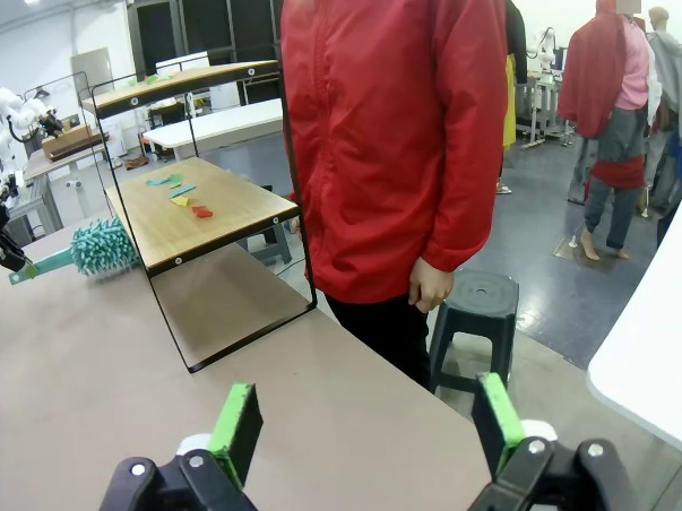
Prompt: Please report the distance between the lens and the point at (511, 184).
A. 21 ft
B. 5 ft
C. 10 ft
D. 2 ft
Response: C

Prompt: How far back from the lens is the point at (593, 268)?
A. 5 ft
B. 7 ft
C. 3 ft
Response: B

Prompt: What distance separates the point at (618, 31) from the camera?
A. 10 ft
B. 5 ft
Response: B

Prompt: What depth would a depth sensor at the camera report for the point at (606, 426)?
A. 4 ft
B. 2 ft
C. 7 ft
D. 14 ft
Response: A

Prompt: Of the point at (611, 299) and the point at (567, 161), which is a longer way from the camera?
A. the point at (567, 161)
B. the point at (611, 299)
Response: A

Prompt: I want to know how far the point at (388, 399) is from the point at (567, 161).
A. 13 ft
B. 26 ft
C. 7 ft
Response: A

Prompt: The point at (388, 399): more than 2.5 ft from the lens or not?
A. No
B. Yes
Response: A

